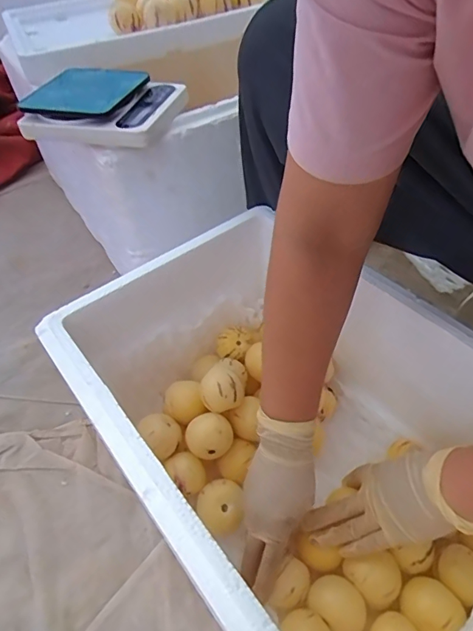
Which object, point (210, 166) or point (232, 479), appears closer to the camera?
point (232, 479)

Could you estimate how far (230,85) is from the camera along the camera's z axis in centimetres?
94.3

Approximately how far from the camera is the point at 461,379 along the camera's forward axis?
403 mm

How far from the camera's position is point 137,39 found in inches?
26.93

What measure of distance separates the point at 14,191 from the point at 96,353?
785 mm

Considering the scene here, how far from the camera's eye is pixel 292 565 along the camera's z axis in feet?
1.382

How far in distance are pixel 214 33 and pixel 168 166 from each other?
388mm

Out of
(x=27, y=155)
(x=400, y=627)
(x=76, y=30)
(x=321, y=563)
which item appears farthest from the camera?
(x=27, y=155)

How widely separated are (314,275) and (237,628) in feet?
0.783

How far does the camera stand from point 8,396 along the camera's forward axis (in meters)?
0.677

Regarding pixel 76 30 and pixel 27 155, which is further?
pixel 27 155

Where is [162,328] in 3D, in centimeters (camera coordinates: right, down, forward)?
(-8.6, 1.5, 52.8)

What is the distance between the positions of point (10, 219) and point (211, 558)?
951mm

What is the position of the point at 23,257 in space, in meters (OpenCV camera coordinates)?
(-0.421, -0.115, 0.906)

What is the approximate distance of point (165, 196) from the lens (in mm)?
594

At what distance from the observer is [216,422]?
488mm

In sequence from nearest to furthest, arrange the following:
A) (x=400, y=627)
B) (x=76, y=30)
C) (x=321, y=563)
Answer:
(x=400, y=627), (x=321, y=563), (x=76, y=30)

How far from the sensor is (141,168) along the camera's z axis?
1.830ft

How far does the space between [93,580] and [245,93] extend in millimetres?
534

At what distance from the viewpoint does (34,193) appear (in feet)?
3.583

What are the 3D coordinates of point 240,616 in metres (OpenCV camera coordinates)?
(0.002, 0.174, 0.265)

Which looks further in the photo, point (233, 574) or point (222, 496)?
point (222, 496)

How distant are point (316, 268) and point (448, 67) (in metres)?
0.154
